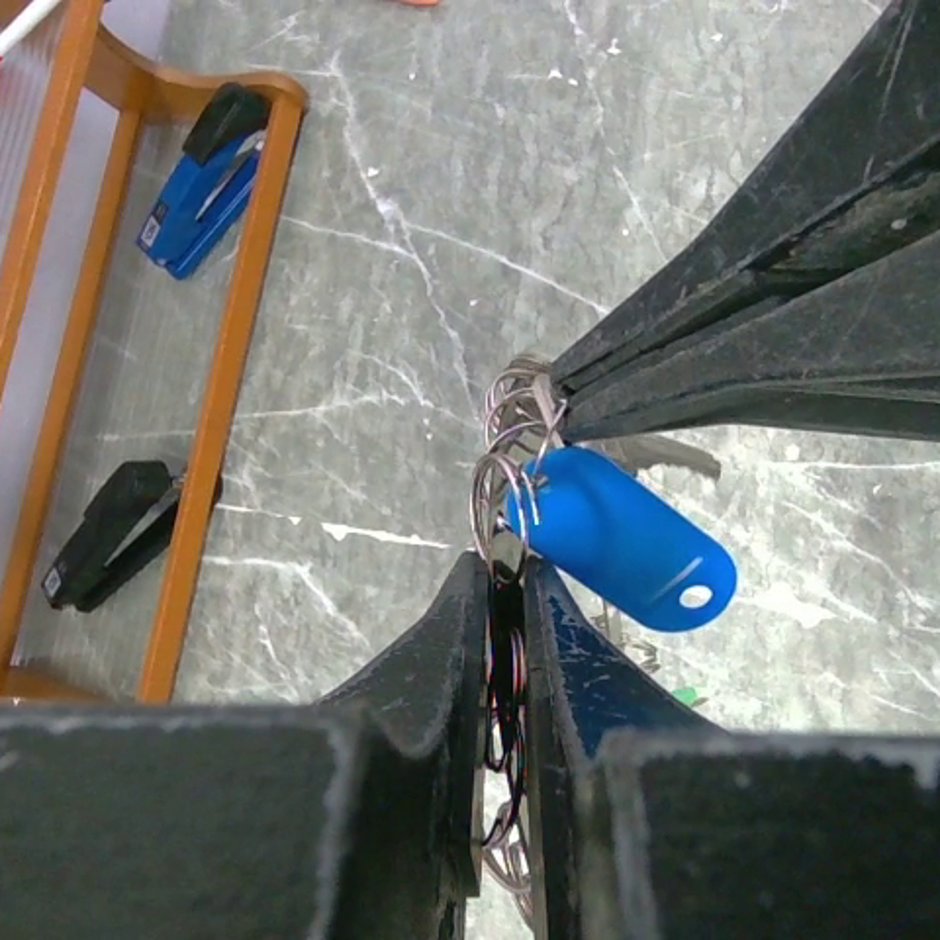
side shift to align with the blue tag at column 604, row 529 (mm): 14 right
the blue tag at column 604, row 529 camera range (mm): 135
